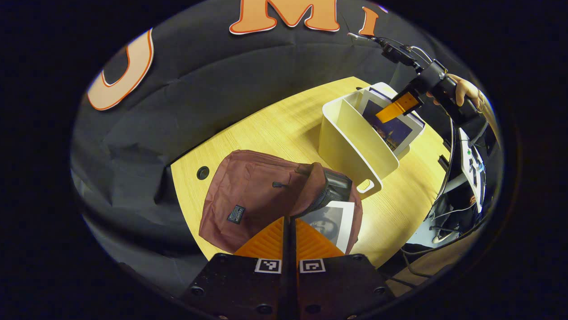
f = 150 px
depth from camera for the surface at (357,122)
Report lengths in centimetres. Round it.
32 centimetres
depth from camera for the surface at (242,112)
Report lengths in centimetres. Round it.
48 centimetres
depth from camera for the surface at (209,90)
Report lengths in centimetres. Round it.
30 centimetres
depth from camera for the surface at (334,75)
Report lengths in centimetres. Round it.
56 centimetres
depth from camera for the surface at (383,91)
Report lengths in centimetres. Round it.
35 centimetres
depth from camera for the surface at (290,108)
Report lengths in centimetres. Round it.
56 centimetres
